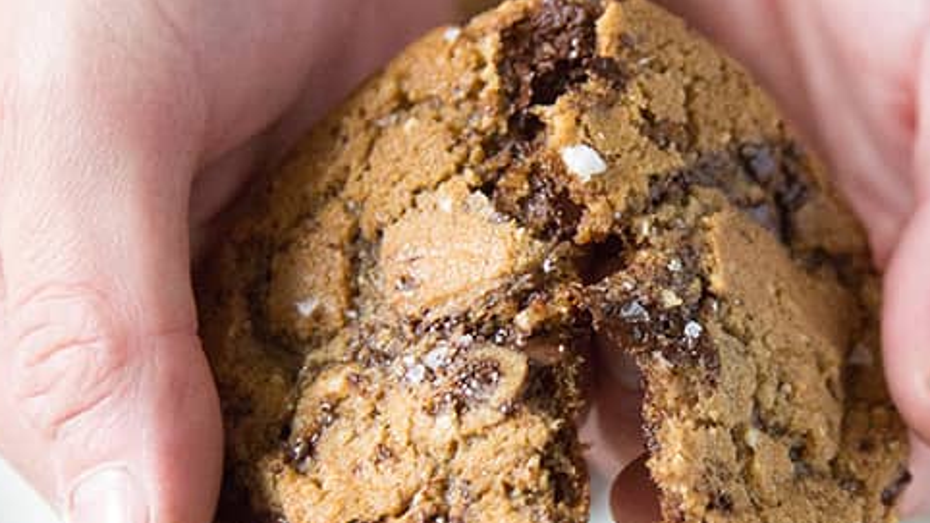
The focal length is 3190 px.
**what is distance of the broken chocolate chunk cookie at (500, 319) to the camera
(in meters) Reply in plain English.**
The camera is 0.427 m from the broken chocolate chunk cookie at (500, 319).

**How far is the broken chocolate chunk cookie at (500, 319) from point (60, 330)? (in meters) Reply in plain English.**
They're about 0.061 m apart.

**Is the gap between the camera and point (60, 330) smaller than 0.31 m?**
No.

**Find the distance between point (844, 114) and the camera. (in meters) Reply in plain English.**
0.540 m from the camera.

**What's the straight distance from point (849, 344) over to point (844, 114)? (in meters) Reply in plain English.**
Around 0.085 m.

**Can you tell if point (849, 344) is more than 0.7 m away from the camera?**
No.

